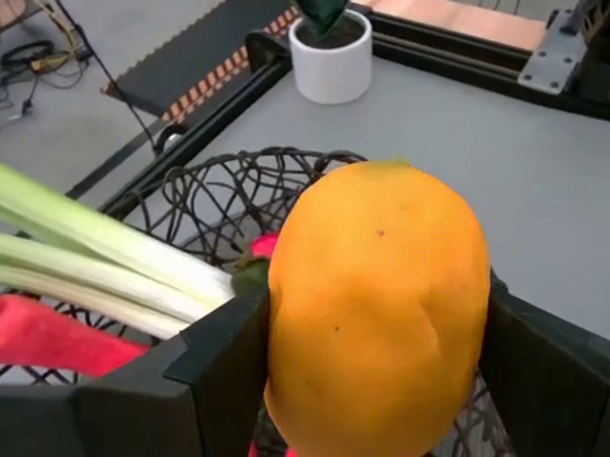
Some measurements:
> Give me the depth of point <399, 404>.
8.0 cm
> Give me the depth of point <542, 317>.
7.8 cm
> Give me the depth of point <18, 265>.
25.5 cm
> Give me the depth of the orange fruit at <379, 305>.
7.9 cm
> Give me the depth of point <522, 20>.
57.1 cm
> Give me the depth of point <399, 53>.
54.4 cm
